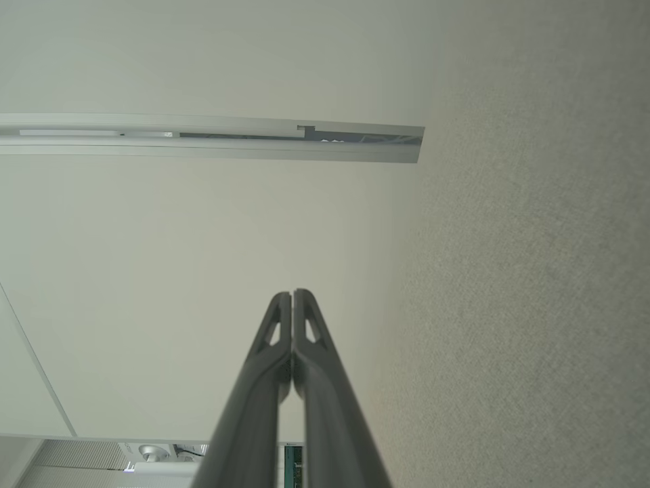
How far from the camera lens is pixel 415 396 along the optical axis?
1.106ft

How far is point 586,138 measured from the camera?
0.557 feet

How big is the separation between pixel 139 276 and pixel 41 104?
1.294 feet

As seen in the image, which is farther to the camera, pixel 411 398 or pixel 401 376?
pixel 401 376

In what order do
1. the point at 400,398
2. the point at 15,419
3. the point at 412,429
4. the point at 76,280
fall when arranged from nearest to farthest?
the point at 412,429 → the point at 400,398 → the point at 76,280 → the point at 15,419

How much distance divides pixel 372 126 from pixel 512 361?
56.6 cm

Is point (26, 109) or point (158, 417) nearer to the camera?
point (26, 109)

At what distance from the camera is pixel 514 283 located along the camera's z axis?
8.20 inches

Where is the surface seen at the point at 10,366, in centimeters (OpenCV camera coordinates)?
(-87.5, 33.7, 79.8)

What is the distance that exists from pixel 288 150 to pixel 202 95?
0.191 meters

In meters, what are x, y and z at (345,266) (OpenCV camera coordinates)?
(0.047, 0.054, 0.798)

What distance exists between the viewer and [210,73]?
0.611 m

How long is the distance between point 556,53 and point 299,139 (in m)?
0.532

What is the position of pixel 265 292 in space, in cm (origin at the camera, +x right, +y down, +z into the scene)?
(-14.9, 12.0, 80.4)

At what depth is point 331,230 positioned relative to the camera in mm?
758

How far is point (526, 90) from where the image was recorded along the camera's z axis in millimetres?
214

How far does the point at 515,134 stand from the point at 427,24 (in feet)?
1.661

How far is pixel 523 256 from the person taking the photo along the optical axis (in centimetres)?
20.4

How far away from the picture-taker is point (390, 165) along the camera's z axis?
2.361 feet

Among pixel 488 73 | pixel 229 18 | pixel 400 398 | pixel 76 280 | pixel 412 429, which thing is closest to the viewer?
pixel 488 73

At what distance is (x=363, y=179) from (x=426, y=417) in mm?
510

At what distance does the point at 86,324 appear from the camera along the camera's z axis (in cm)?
79.1

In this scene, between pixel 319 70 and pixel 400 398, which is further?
pixel 319 70
